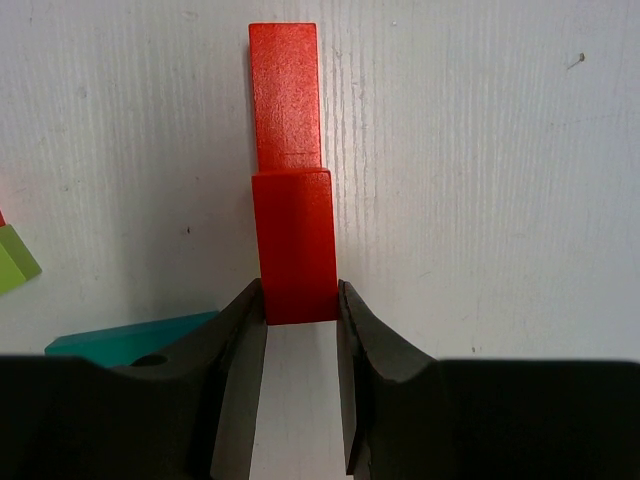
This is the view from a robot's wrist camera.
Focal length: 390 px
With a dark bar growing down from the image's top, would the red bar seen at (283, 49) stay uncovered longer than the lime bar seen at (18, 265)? No.
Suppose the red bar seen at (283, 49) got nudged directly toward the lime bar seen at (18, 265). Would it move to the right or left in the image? Left.
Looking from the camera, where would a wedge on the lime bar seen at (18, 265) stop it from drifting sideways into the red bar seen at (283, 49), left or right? Right.
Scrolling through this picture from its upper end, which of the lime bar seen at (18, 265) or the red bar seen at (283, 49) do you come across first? The red bar.
